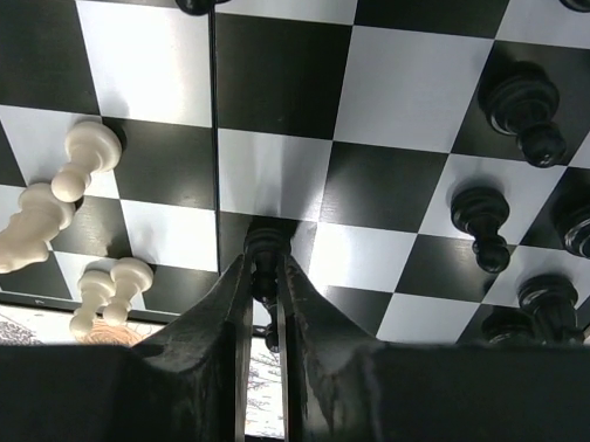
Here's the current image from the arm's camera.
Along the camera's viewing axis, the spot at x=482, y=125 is 12 cm out.
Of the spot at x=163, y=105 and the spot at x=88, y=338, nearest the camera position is the spot at x=163, y=105.
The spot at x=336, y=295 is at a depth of 17 cm.
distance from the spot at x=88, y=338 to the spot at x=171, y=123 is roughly 17 cm
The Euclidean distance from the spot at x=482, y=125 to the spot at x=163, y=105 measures 8 cm.
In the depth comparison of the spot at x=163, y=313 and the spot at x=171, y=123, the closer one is the spot at x=171, y=123.
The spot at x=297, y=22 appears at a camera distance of 10 cm.
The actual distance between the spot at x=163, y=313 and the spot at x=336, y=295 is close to 7 cm.
